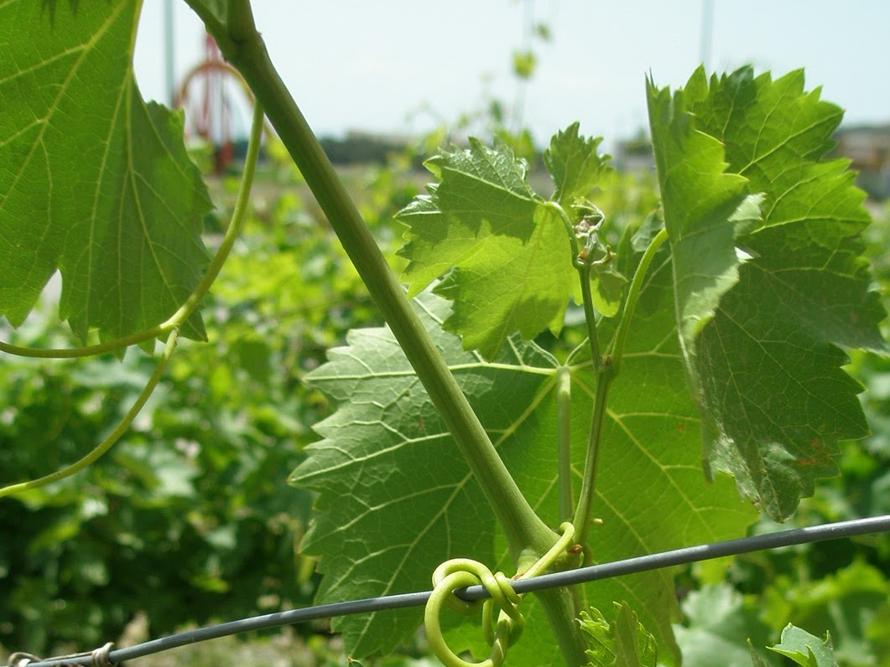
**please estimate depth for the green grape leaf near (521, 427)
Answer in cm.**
39.8cm

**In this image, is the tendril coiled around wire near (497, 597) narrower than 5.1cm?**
yes

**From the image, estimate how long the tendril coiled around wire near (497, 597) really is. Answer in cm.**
3.8cm

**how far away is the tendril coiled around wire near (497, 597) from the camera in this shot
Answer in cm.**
33.1cm

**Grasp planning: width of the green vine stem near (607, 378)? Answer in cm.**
0.4cm

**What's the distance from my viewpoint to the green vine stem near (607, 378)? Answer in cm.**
34.0cm

